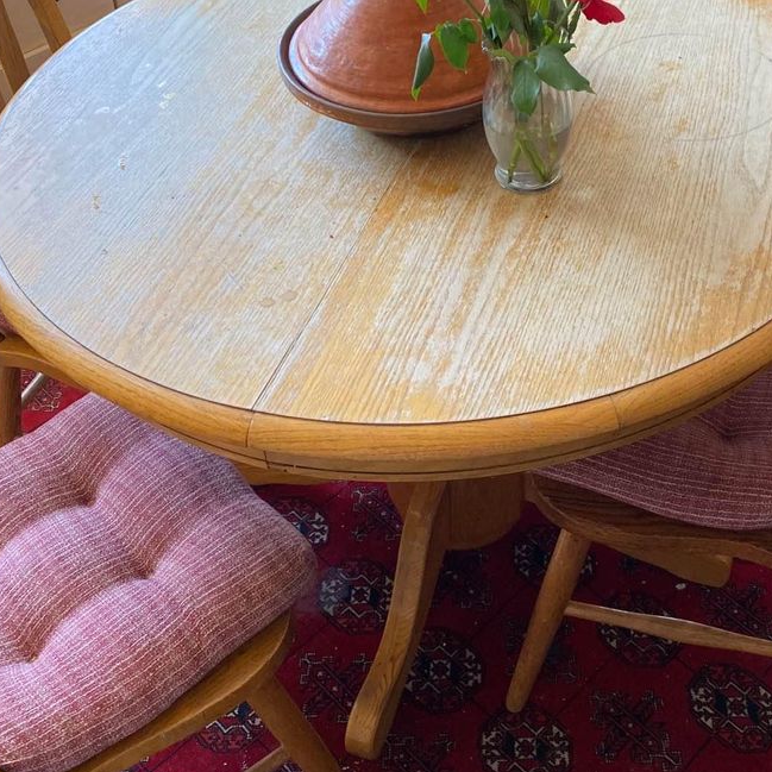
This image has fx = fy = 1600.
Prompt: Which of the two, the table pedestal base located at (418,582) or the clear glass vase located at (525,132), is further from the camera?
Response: the table pedestal base

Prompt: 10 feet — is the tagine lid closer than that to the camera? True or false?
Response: true

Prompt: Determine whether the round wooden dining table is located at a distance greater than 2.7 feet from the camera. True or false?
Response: true

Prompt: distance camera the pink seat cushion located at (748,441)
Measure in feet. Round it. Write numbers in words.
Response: six feet

